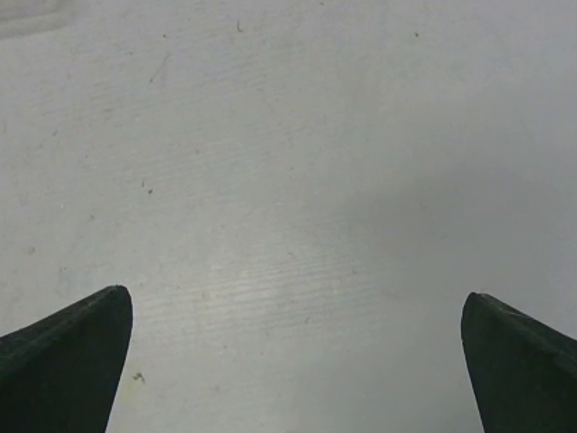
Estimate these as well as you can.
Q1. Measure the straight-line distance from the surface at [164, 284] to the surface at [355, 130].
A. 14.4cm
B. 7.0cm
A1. A. 14.4cm

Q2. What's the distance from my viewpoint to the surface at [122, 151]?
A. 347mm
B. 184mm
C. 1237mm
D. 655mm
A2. A. 347mm

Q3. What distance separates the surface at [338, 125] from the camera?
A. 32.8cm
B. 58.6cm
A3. A. 32.8cm

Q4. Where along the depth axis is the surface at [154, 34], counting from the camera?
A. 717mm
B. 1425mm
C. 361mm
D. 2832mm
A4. C. 361mm

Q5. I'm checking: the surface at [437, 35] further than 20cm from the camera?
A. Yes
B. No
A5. A. Yes

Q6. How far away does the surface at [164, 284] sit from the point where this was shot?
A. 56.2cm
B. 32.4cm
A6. B. 32.4cm

